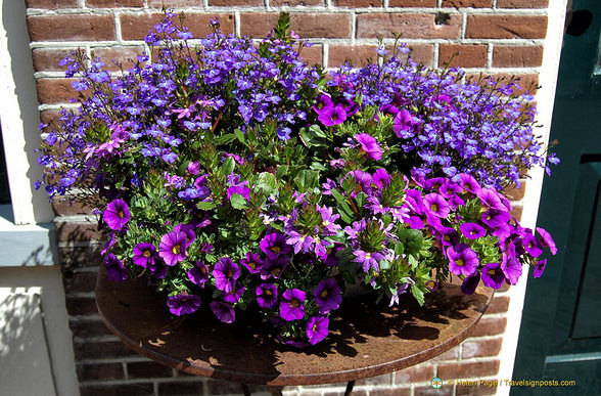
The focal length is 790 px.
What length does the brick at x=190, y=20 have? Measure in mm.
210

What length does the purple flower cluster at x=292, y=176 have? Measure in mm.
780

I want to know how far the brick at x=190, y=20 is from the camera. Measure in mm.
1472

